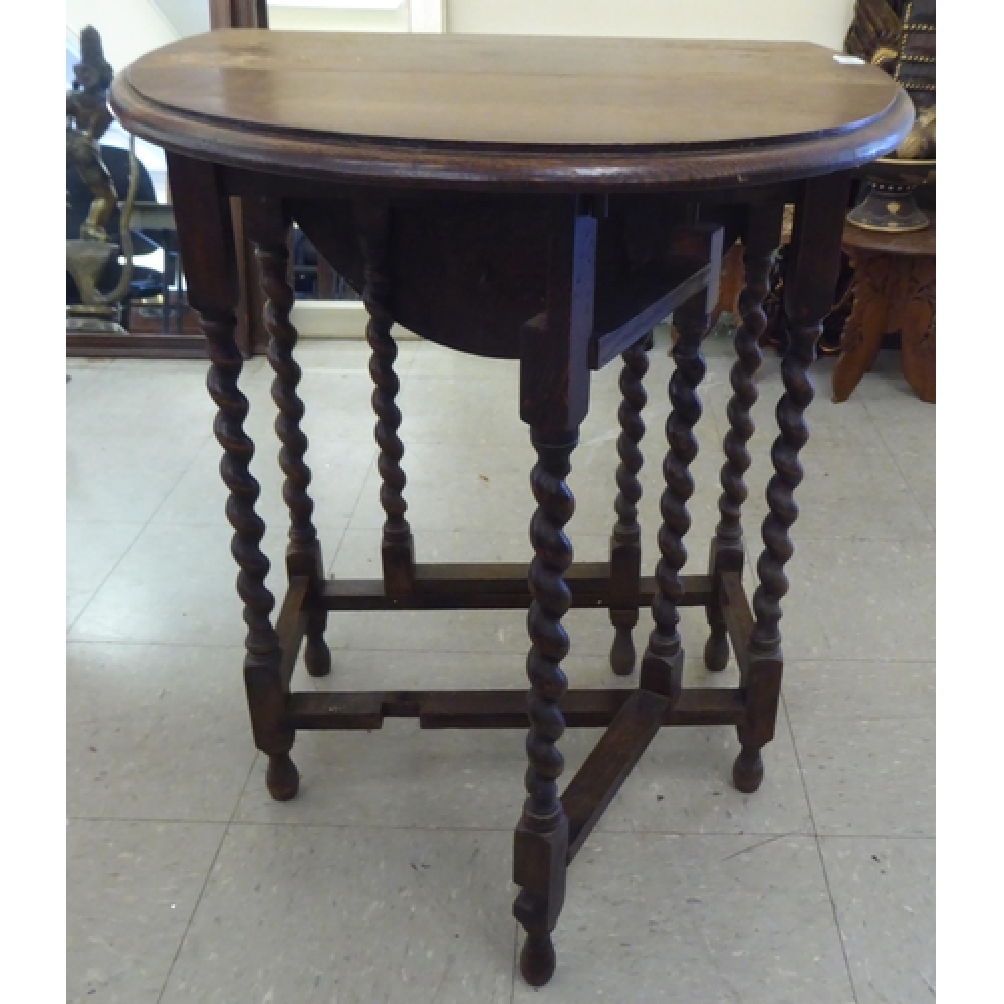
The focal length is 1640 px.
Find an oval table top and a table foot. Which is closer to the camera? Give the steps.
Oval table top: at (511, 107), depth ≈ 143.1 cm
Table foot: at (539, 958), depth ≈ 164.5 cm
Compare the depths: 143.1 < 164.5
Closer: oval table top
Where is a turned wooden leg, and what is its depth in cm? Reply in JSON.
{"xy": [235, 450], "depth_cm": 168.3}
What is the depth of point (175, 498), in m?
2.52
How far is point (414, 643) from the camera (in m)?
2.15
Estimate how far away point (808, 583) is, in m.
2.27
